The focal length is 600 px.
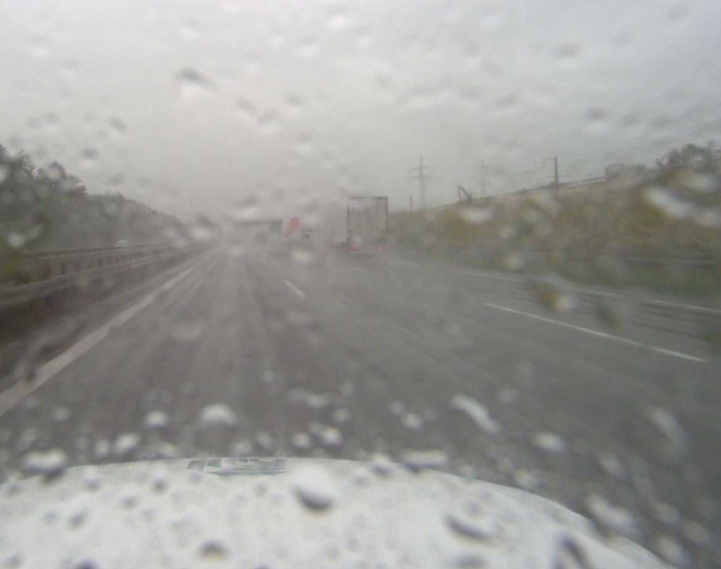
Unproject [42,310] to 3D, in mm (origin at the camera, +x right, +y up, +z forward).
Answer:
(-6338, -545, 10864)

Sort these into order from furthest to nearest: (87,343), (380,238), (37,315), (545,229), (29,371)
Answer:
(380,238) > (545,229) > (37,315) > (87,343) > (29,371)

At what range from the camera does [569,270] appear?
2438 cm

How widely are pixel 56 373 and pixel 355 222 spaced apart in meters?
31.9

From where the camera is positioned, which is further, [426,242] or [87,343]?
[426,242]

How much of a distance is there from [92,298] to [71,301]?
1446 mm

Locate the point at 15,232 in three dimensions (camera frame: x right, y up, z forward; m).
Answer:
(-6.70, 0.98, 10.38)

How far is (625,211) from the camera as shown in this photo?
104 feet

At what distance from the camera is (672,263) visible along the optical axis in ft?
64.9

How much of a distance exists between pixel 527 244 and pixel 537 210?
6.89 m

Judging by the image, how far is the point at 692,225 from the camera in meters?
25.6

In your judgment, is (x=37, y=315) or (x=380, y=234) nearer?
(x=37, y=315)

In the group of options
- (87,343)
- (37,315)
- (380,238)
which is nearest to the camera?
(87,343)

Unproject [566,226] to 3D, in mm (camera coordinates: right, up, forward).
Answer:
(10042, 3162, 33994)

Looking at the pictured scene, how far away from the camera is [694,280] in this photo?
18.5 m

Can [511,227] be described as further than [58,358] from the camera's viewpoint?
Yes

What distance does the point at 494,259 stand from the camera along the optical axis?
31.0 meters

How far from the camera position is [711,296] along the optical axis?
699 inches

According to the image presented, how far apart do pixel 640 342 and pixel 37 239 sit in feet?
34.5

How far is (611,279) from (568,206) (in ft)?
55.8

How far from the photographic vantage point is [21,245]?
1026 centimetres

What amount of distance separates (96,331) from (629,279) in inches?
668

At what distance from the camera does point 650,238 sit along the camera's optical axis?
26.5 m
